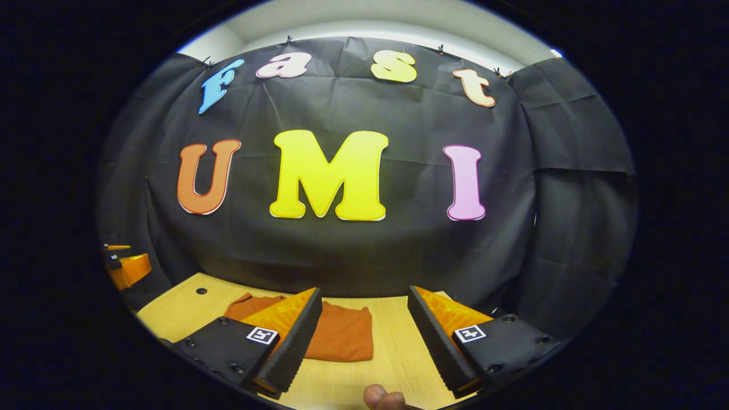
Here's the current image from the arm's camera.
I'd like the distance from the camera to the spot at (420, 154).
[A] 12.6 inches
[B] 7.0 inches
[C] 22.7 inches

C

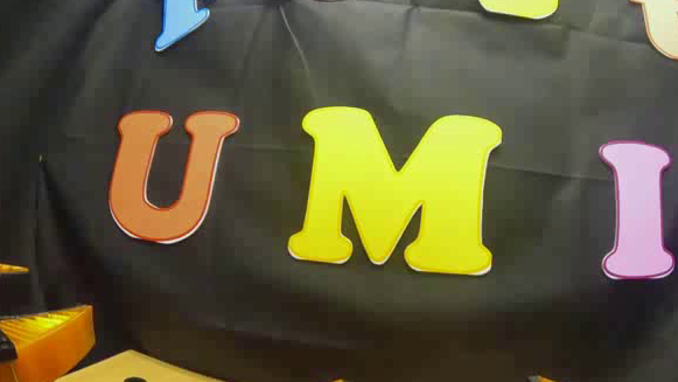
I'd like the distance from the camera to the spot at (217, 250).
[A] 26.9 inches
[B] 18.7 inches

A

